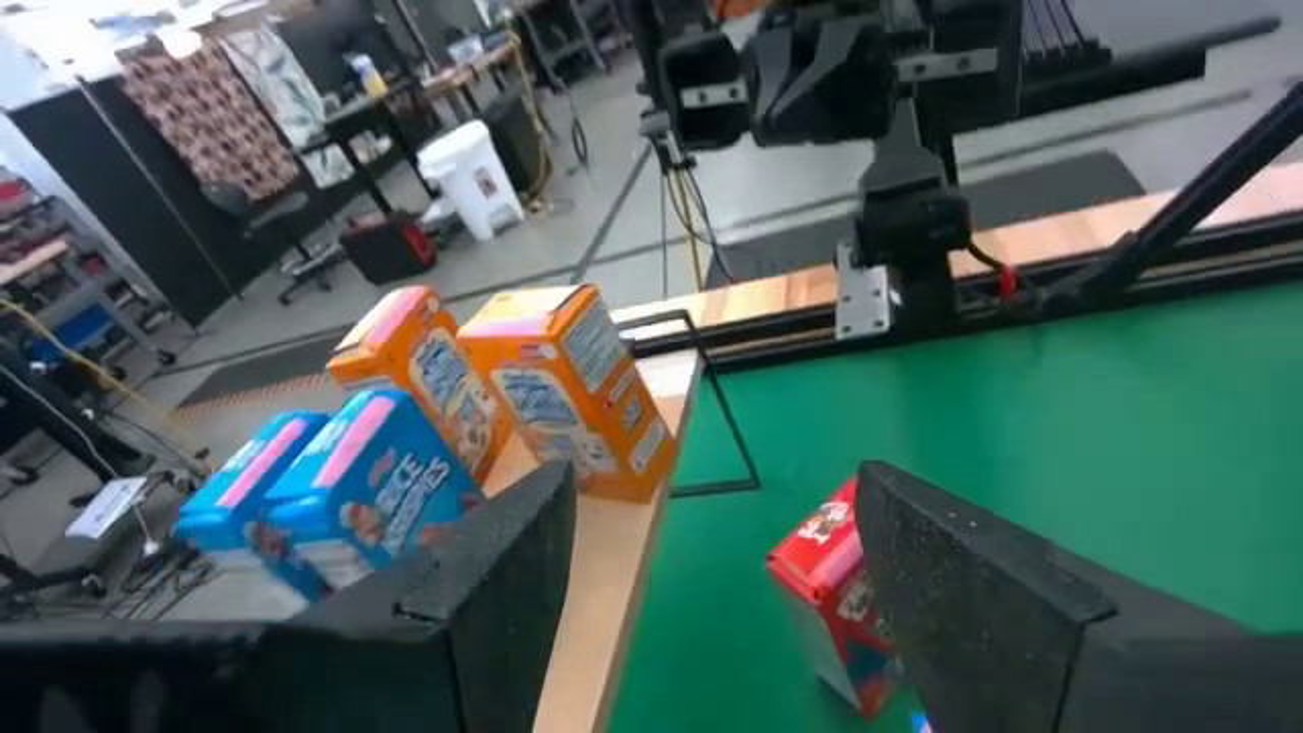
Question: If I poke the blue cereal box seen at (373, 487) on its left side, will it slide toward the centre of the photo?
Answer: yes

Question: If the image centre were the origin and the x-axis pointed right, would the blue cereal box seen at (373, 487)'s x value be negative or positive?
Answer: negative

